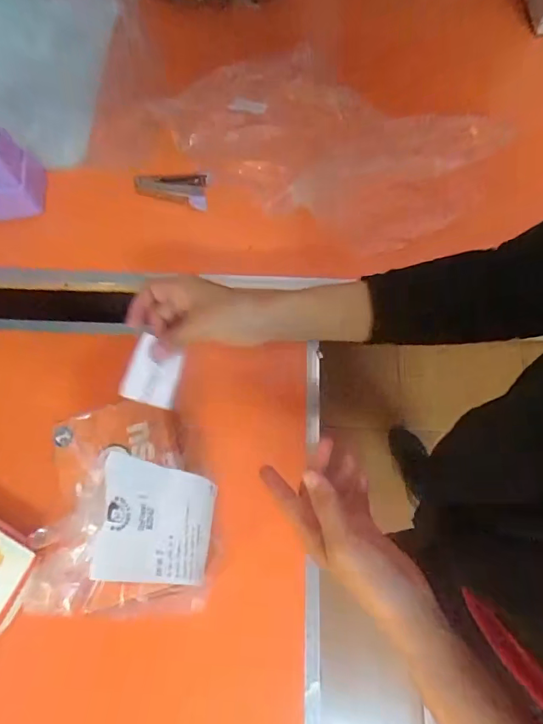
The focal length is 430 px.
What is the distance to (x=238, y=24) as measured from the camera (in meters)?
0.692

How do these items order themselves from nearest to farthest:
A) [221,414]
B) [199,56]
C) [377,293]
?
1. [377,293]
2. [221,414]
3. [199,56]

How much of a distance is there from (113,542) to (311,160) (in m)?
0.440

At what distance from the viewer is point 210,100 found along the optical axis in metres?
0.549

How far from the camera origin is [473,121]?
0.437 m

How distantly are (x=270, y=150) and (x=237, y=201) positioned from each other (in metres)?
0.073

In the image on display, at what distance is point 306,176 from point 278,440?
36.0 cm

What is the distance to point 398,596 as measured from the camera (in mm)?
277

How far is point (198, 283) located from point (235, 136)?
0.270 m

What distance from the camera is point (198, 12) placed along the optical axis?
658 mm

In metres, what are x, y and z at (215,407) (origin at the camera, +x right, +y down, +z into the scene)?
(-0.083, 0.066, 0.609)

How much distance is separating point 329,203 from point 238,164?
127 millimetres

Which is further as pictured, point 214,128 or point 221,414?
point 221,414

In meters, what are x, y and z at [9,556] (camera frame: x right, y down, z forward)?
(-0.274, 0.203, 0.424)

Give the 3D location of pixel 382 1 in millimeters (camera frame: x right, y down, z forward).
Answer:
(207, -681, 825)

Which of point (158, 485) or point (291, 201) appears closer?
point (158, 485)

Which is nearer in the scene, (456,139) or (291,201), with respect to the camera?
(456,139)

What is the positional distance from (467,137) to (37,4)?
0.669m

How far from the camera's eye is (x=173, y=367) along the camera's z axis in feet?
1.161

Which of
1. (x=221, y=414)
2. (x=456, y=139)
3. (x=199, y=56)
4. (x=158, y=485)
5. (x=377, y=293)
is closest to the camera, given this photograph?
(x=158, y=485)

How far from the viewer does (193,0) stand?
2.067 feet

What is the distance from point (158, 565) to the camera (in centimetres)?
28.2

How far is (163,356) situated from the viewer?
356 mm
